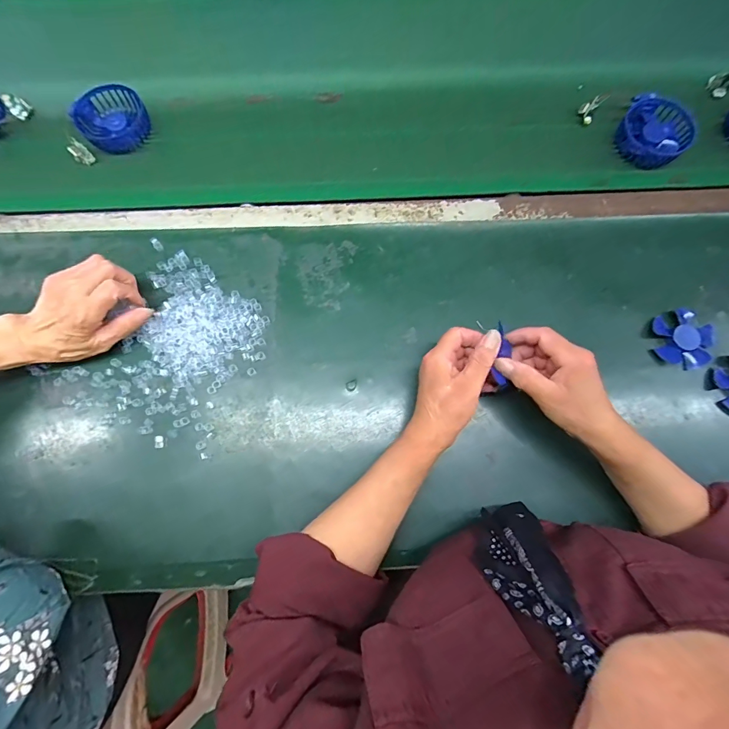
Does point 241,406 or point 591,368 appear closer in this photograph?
point 591,368

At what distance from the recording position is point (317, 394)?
17.06 inches

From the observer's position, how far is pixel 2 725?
0.281 metres

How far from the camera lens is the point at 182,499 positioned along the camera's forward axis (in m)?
0.408

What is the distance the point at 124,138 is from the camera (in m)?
0.518

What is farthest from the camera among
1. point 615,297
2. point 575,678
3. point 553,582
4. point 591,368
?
point 615,297

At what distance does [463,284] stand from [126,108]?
0.517 metres

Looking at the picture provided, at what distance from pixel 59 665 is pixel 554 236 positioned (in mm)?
805

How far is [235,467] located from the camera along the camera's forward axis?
0.417 m

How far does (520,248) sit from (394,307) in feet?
0.569

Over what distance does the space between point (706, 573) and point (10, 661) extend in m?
0.530

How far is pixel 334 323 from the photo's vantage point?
455 mm

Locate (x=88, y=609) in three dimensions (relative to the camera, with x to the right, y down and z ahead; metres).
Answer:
(-0.358, 0.317, 0.485)

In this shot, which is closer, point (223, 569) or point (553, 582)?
point (553, 582)

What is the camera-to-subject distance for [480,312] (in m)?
0.462

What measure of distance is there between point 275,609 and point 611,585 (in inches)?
10.20

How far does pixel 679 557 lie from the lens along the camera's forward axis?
281 mm

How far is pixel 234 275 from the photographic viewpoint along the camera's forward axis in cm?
46.4

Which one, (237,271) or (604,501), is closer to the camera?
(604,501)

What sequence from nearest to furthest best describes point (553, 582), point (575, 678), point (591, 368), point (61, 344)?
point (575, 678) < point (553, 582) < point (591, 368) < point (61, 344)

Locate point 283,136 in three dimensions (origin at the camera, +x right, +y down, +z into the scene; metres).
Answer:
(-0.163, -0.457, 0.752)

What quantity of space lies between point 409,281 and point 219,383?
0.849 ft

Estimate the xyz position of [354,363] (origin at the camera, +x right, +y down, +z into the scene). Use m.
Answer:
(-0.012, -0.002, 0.445)
